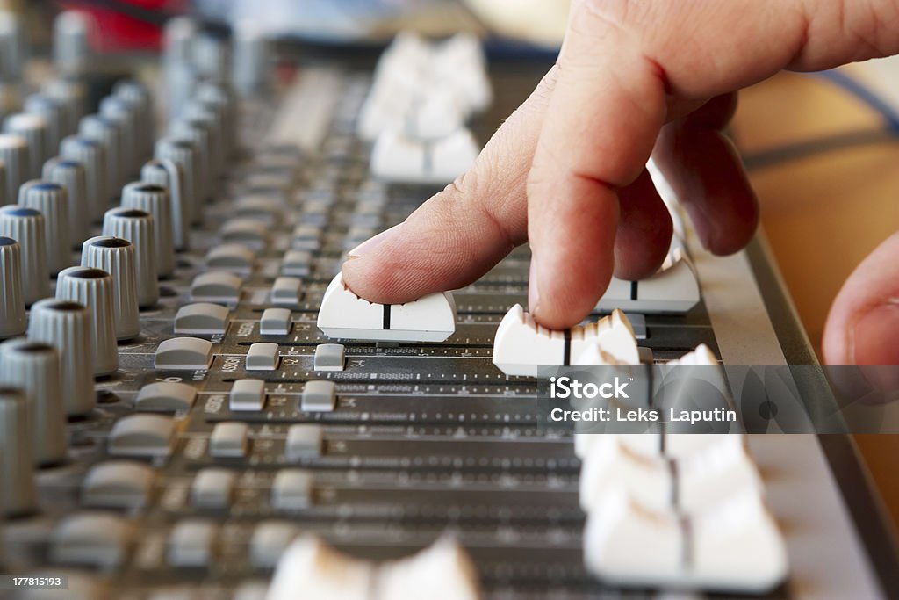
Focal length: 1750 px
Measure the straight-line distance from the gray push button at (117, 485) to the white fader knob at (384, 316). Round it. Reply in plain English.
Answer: The segment joining the gray push button at (117, 485) and the white fader knob at (384, 316) has a length of 7 centimetres.
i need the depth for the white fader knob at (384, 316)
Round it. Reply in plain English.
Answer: Judging by eye, the white fader knob at (384, 316) is 31 centimetres from the camera.
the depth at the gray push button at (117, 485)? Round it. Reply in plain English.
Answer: Along the camera's viewing axis, the gray push button at (117, 485) is 25 centimetres out.
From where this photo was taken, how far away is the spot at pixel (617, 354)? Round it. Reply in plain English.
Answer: The scene depth at the spot at pixel (617, 354) is 28 centimetres.
